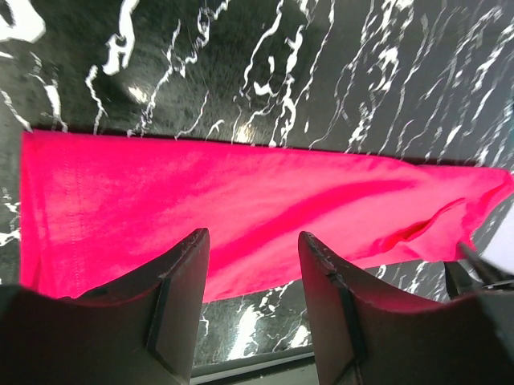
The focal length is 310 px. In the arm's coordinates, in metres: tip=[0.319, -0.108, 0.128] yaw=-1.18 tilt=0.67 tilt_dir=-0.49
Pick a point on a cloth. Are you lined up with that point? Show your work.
Cloth: at (109, 202)
Going straight down, the gripper lands at: (176, 163)
Offset right in the picture ≈ -0.051 m
Offset up in the picture ≈ -0.020 m
Picture right, in the arm's axes = (cos(yaw), sin(yaw)) = (cos(-1.18), sin(-1.18)) = (0.381, -0.925)
Picture up, in the arm's axes = (-sin(yaw), cos(yaw)) = (0.925, 0.381)
Move = offset right · picture right + offset up · picture up = -0.051 · (0.381, -0.925) + (-0.020) · (0.925, 0.381) = (-0.038, 0.040) m
Goal = tip + move = (0.319, -0.108) + (-0.038, 0.040) = (0.281, -0.068) m
Distance to move = √((-0.038)² + 0.040²) = 0.055 m
Lined up (within 0.02 m)? 0.055 ≥ 0.02, so no
